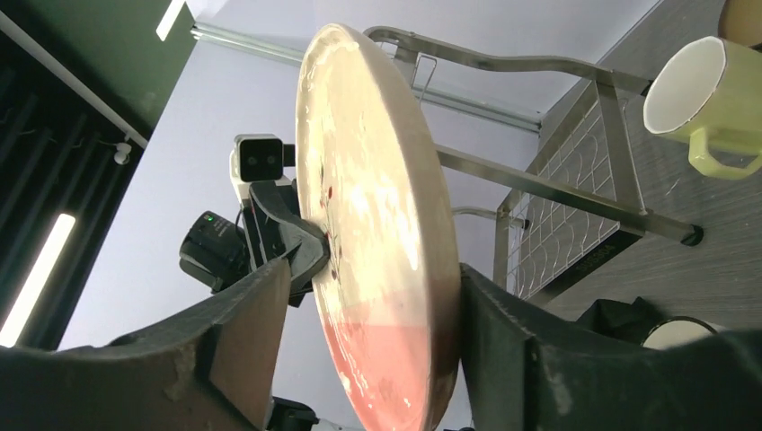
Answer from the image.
<question>If this photo were printed and then turned round through a full circle, which side would the mug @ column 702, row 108 be on, left or right?
[A] right
[B] left</question>
<answer>[A] right</answer>
<question>Scanning this image right to left, as in Arabic, would you reach the mug after or before the centre?
[A] before
[B] after</question>
<answer>[A] before</answer>
